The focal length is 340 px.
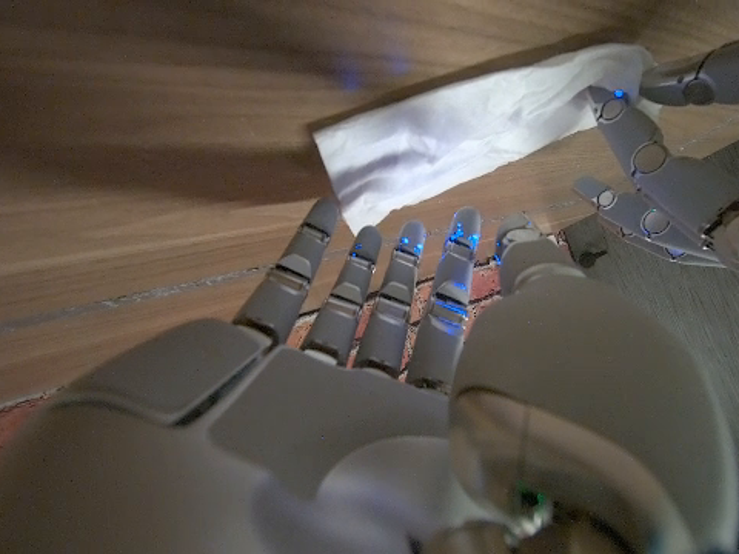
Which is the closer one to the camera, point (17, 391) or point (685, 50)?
point (685, 50)

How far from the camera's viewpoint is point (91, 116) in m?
0.106

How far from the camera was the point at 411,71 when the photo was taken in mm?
127

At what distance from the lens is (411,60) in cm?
12.2

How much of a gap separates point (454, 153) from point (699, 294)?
6.381 feet

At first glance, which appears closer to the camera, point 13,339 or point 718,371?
point 13,339

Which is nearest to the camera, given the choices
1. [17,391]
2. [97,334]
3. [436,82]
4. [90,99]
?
[90,99]

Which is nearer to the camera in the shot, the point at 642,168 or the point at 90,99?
the point at 90,99

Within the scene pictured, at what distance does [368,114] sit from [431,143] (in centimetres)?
4.1

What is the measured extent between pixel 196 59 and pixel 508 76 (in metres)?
0.117

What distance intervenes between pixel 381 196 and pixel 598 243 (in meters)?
2.071

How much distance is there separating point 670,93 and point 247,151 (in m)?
0.186

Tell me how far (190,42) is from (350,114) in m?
0.059

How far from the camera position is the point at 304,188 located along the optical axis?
0.182m

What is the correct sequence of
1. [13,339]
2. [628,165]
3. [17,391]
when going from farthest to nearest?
[17,391] > [13,339] > [628,165]

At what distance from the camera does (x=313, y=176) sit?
17.3cm

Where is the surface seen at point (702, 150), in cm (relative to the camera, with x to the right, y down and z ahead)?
(48.4, -17.1, 45.4)

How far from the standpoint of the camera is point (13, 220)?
0.136 metres

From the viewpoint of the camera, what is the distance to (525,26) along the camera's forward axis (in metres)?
0.123

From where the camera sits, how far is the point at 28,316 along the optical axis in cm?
21.6

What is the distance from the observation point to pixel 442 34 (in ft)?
0.378

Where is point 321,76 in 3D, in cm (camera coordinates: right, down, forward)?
(-1.5, -6.1, 11.7)

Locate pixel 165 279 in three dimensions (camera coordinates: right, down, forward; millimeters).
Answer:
(-127, 2, 231)
